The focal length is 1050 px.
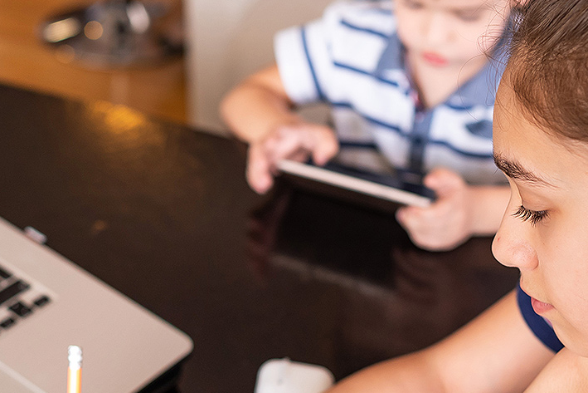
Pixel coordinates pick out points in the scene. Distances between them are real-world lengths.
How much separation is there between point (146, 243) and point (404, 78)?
0.46m

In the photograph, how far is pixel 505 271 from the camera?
1.03 metres

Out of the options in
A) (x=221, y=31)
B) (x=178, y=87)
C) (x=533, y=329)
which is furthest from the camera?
(x=178, y=87)

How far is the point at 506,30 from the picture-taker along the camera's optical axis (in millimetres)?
797

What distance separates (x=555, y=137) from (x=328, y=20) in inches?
32.3

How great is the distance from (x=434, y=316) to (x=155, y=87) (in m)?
1.96

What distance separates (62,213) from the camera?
41.1 inches

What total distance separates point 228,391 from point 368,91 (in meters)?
0.61

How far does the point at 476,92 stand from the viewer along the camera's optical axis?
130 cm

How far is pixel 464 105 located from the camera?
1.31 m

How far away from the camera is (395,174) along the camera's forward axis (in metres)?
1.23

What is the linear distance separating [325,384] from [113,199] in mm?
336

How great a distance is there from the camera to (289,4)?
2110mm

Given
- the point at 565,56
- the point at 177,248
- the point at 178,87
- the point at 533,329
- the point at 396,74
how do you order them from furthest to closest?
the point at 178,87 → the point at 396,74 → the point at 177,248 → the point at 533,329 → the point at 565,56

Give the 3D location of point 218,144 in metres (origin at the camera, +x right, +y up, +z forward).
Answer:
(-0.08, 0.06, 1.18)

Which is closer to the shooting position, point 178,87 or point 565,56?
point 565,56

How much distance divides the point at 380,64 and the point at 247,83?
18cm

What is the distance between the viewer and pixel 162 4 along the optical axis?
3190 mm

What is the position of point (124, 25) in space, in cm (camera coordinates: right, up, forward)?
(-48, 48, 298)

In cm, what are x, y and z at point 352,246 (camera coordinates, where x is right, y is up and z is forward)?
(6, -5, 105)

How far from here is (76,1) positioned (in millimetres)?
3179

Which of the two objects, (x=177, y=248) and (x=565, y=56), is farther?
(x=177, y=248)
